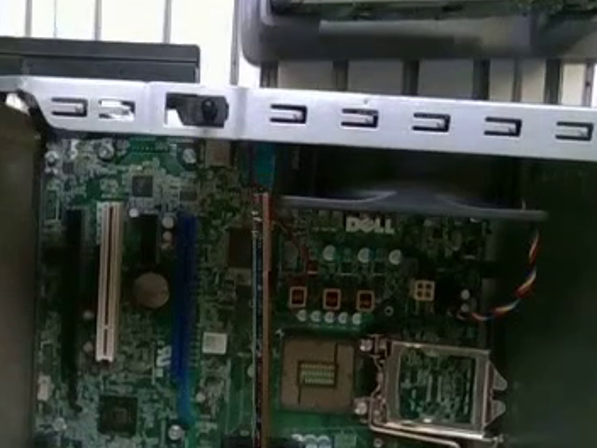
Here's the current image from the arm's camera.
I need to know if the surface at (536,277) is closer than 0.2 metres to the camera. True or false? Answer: False.
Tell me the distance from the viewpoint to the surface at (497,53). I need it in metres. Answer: Roughly 0.389 metres from the viewpoint.
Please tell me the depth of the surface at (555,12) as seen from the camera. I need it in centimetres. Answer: About 35.4 centimetres.
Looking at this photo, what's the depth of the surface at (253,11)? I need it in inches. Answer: 14.7 inches, roughly.
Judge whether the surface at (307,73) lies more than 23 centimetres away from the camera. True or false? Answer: True.
